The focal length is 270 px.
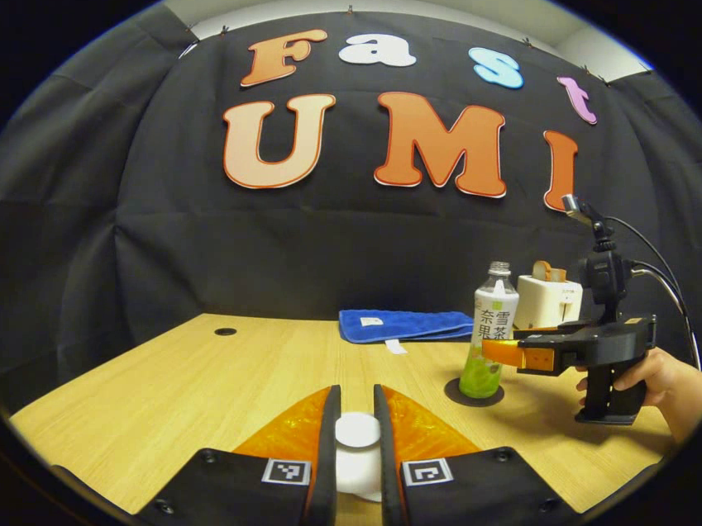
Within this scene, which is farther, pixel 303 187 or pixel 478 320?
pixel 303 187

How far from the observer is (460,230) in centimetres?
64.8

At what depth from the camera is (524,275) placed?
2.103 ft

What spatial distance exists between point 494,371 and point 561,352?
145mm

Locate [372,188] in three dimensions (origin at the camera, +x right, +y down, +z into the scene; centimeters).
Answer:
(5.4, -21.6, 65.1)

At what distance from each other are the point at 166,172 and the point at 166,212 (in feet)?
0.443

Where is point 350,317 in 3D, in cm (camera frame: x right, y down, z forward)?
(-0.2, 16.3, 68.4)

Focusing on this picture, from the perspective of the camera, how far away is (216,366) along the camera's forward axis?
40.0 cm

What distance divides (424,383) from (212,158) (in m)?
0.797

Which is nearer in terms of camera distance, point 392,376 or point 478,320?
point 478,320

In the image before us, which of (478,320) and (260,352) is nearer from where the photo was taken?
(478,320)

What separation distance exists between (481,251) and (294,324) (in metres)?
0.557

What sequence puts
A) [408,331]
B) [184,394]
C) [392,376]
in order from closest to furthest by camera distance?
[184,394] → [392,376] → [408,331]

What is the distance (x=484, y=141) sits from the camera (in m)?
0.583

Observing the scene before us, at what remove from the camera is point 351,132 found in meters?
0.623

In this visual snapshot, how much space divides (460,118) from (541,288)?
54.3 centimetres

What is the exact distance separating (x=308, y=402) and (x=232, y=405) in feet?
0.829

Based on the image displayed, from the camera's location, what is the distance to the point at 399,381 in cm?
39.5

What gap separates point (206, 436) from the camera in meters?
0.205

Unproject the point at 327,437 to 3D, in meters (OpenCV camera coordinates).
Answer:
(-0.010, 0.084, 0.090)

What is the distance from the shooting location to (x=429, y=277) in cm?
68.4

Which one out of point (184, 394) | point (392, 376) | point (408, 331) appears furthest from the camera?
point (408, 331)

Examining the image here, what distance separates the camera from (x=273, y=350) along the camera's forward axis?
1.684ft
